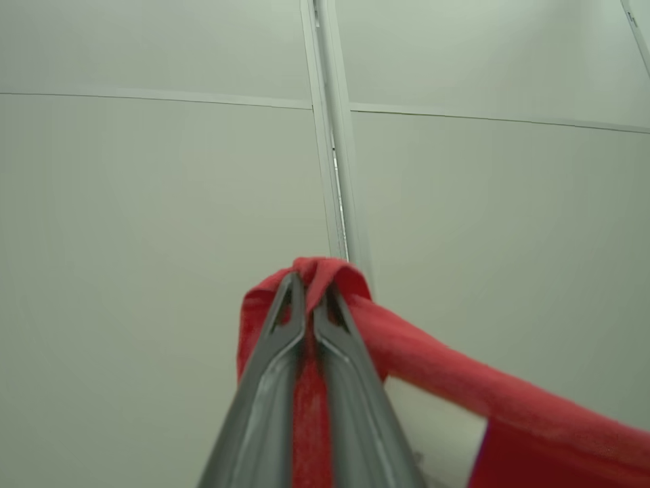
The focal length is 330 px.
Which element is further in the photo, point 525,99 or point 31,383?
point 525,99

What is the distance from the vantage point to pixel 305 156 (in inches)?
23.12

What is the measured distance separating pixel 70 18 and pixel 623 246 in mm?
1128

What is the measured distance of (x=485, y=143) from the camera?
66.7 centimetres

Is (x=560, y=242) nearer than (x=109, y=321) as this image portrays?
No

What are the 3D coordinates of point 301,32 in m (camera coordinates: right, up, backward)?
(-0.046, 0.419, -0.663)

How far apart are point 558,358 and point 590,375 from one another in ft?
0.244

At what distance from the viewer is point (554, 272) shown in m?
0.624

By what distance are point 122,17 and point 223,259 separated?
47.7 cm

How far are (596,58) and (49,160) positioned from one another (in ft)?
3.803

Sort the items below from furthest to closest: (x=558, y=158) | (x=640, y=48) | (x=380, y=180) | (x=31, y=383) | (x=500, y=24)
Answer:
(x=640, y=48)
(x=500, y=24)
(x=558, y=158)
(x=380, y=180)
(x=31, y=383)

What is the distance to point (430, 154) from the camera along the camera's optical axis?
63.4cm

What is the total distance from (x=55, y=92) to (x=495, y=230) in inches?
30.79

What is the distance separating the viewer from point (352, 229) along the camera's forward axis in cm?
56.2

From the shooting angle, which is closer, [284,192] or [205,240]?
[205,240]

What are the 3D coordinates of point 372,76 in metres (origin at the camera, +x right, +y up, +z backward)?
(0.093, 0.326, -0.660)

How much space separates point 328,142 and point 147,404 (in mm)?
505

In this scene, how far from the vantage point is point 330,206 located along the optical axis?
1.883 feet

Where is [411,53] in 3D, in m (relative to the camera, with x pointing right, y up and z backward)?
(0.178, 0.393, -0.697)

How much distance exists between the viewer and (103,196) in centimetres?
48.8

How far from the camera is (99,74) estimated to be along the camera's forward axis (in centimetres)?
53.4

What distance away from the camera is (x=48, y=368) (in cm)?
41.5

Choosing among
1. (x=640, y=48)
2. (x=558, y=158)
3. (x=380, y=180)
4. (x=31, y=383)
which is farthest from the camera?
(x=640, y=48)
